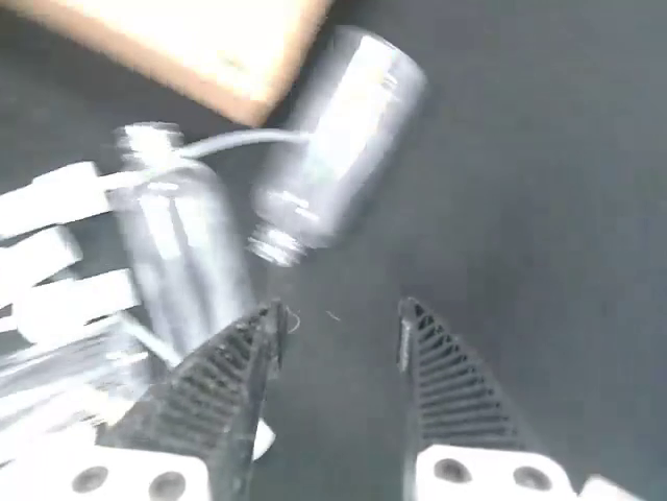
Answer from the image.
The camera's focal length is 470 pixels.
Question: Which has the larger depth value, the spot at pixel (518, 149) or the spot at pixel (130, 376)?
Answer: spot at pixel (518, 149)

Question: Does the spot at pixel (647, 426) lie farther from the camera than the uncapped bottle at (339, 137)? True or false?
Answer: True.

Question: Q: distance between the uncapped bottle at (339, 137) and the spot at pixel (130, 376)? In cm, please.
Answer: 14.8

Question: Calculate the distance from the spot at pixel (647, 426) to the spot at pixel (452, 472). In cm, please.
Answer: 29.7

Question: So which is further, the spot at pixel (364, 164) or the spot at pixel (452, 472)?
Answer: spot at pixel (364, 164)

